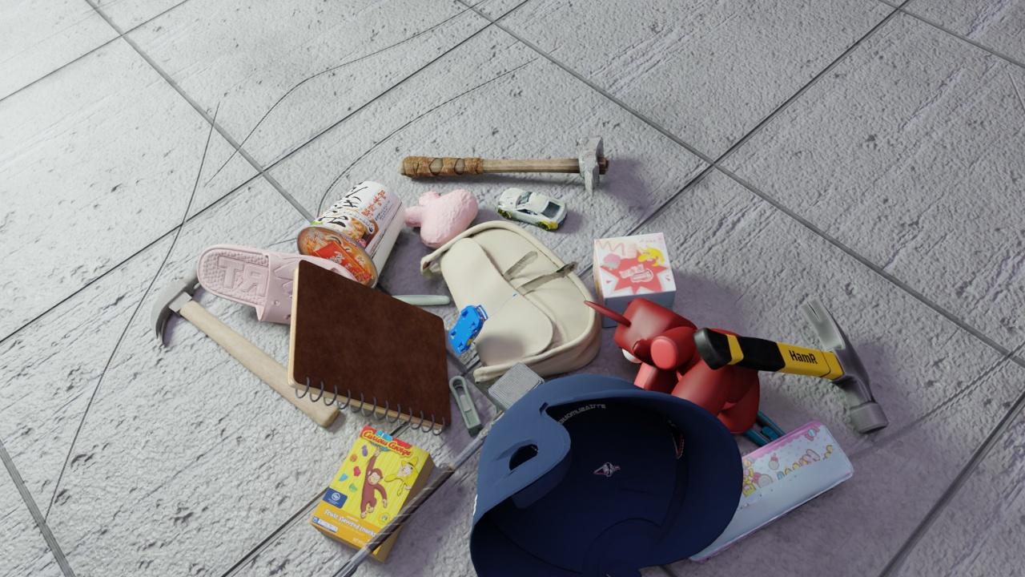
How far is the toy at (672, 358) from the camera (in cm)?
85.2
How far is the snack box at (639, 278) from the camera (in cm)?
96.6
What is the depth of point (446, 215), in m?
1.044
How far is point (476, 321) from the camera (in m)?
0.893
